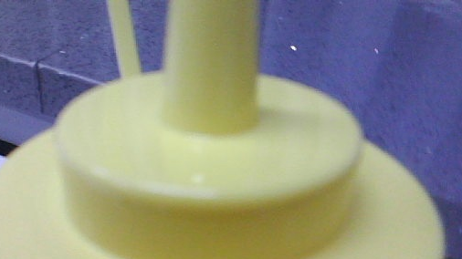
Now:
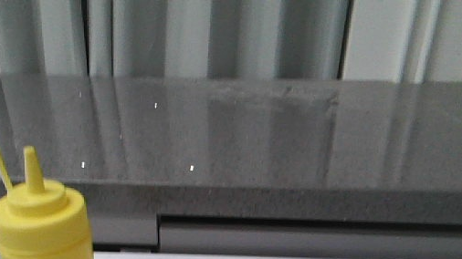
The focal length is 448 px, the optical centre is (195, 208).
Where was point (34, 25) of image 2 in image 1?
out of view
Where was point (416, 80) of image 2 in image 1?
out of view
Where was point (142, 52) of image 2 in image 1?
out of view
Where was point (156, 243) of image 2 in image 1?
hidden
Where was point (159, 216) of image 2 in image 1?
hidden
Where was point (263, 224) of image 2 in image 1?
out of view
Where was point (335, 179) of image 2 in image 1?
out of view
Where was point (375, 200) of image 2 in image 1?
out of view
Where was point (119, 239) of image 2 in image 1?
hidden
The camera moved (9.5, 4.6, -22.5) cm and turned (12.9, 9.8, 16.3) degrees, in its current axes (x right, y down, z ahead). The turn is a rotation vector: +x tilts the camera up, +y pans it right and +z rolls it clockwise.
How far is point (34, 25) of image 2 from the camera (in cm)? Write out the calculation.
Match in image 1: out of view, so can't triangulate
Depth by eye ≈ 107.0 cm
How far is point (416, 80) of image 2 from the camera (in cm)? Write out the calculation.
Match in image 1: out of view, so can't triangulate
Depth by eye ≈ 102.9 cm
